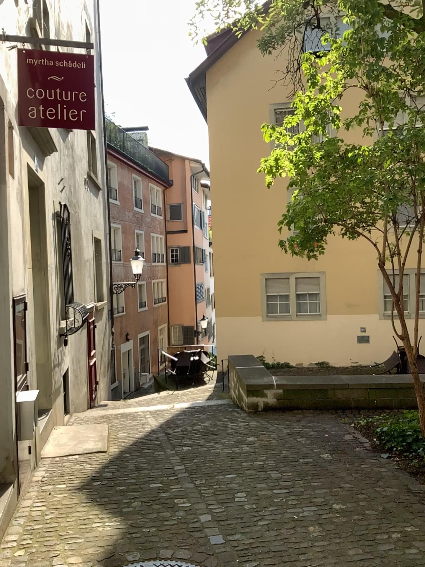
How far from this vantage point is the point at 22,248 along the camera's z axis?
358 centimetres

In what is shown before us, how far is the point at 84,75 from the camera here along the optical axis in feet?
9.63

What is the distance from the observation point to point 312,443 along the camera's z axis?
16.1 feet

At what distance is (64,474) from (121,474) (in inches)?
19.9

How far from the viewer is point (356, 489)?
3654 millimetres

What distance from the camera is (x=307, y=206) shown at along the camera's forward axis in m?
4.83

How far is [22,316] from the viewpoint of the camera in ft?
11.8

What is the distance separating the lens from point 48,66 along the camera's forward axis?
114 inches

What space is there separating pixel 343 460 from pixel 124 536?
7.36ft

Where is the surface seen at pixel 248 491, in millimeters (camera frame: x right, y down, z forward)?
(265, 1610, 3641)

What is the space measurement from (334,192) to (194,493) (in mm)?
2830

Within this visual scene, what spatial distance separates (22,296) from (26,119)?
1351 millimetres

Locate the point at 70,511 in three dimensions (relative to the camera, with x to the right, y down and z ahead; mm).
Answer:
(-995, 1603, 3312)

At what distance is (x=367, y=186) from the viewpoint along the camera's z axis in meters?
3.90

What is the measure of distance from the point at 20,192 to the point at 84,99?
3.39ft

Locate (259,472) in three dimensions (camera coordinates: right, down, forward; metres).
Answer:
(0.39, 1.63, 4.08)

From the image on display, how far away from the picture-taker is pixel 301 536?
9.51ft
